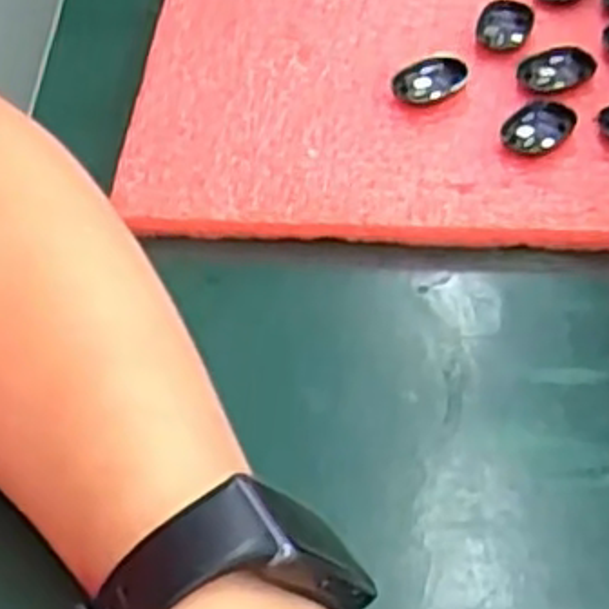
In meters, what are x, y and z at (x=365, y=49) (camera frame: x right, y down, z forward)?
(0.022, -0.093, 0.415)

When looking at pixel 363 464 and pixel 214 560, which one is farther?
pixel 363 464

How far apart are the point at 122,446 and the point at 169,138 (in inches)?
6.51

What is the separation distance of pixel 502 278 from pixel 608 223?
0.125ft

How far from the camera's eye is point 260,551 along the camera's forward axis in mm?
219

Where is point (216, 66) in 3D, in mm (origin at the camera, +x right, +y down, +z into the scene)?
(-31, -86, 414)

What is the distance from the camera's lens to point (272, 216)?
358 millimetres

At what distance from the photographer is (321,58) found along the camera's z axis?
415mm

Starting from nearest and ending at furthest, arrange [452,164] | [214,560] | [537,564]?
[214,560] → [537,564] → [452,164]

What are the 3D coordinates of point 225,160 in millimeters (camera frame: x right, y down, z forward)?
(-26, -47, 375)

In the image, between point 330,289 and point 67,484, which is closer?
point 67,484

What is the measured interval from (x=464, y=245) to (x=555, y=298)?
0.033 metres

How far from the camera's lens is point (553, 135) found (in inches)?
14.77

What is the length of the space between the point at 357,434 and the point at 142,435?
0.285ft

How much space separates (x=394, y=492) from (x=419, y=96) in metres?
0.154

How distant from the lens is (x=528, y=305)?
13.46 inches

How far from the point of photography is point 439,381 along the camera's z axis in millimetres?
325

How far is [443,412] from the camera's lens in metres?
0.319

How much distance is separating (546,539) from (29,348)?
138mm

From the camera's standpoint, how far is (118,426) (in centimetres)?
24.7

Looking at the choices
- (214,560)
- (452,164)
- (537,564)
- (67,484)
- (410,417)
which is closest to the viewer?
(214,560)

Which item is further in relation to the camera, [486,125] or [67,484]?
[486,125]

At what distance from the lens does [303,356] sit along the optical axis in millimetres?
334
